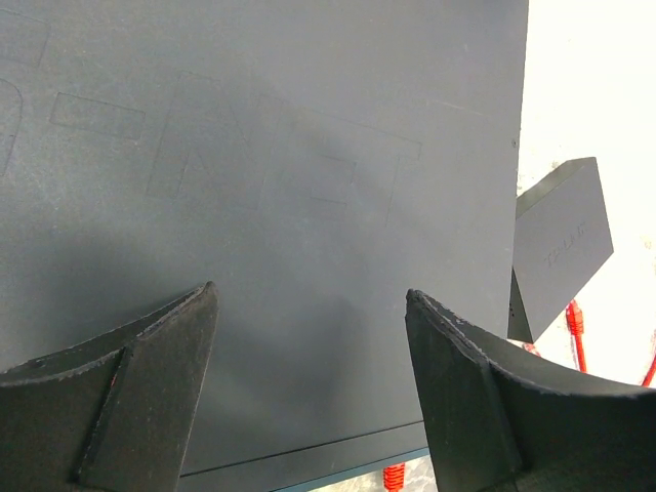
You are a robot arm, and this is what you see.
Q: Does dragging the small black box at 564,243 leftward take it away from the middle of the image?
A: No
Q: Is the small black box at 564,243 most distant from the right or left edge of the photo?
A: Left
Q: With the camera held level facing south, which way from centre lies the red plug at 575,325, west or east?
A: West
Q: If the two vertical halves of the frame changed places, would the red plug be found to the left of the centre line?
A: Yes
